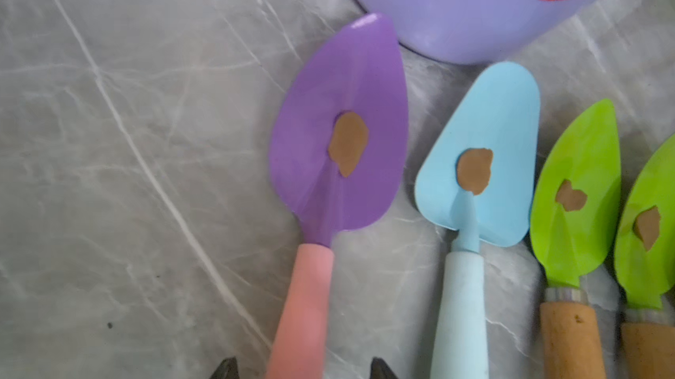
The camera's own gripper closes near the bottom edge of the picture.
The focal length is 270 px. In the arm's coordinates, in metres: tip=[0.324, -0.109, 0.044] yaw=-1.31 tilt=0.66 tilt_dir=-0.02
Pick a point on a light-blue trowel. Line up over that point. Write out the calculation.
Light-blue trowel: at (478, 157)
Going straight down, the gripper lands at: (302, 376)
Gap right in the picture: about 0.108 m
Gap up in the picture: about 0.095 m
Picture right, in the arm's axes = (cos(yaw), sin(yaw)) = (cos(-1.31), sin(-1.31)) = (0.258, -0.966)
Picture up, in the arm's axes = (-sin(yaw), cos(yaw)) = (0.966, 0.258)
Move = gap right * picture right + gap up * picture up = 0.108 * (0.258, -0.966) + 0.095 * (0.966, 0.258) = (0.120, -0.080) m
New position = tip + move = (0.324, -0.109) + (0.120, -0.080) = (0.444, -0.189) m
Length of the move = sqrt(0.120^2 + (-0.080)^2) = 0.144 m
Lined up to begin with (within 0.02 m)? 0.144 >= 0.02, so no
